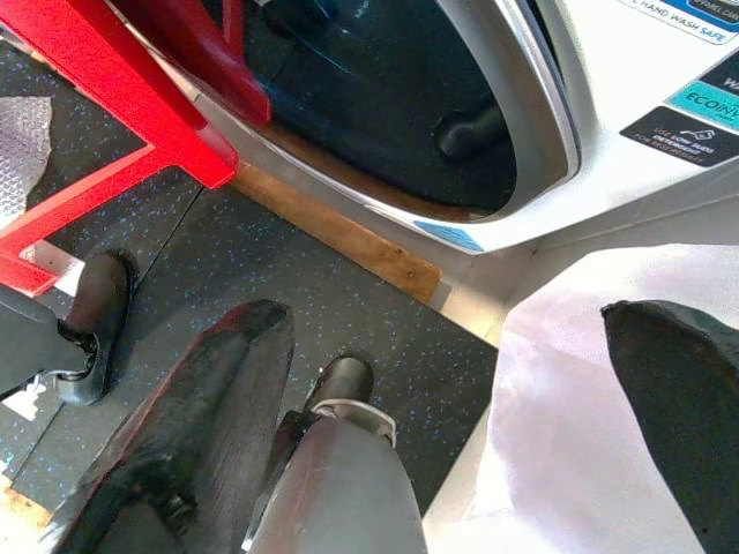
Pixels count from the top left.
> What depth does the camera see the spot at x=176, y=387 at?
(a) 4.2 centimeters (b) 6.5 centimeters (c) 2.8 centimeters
(b)
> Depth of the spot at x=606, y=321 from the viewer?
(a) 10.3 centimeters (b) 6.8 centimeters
(a)
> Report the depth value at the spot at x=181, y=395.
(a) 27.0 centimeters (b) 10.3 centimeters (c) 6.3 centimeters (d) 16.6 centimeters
(c)
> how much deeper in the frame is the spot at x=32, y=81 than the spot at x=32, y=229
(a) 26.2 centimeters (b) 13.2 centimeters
(b)
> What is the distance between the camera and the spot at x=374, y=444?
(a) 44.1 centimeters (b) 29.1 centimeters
(b)
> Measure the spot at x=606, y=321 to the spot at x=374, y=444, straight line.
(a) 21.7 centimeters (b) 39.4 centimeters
(a)
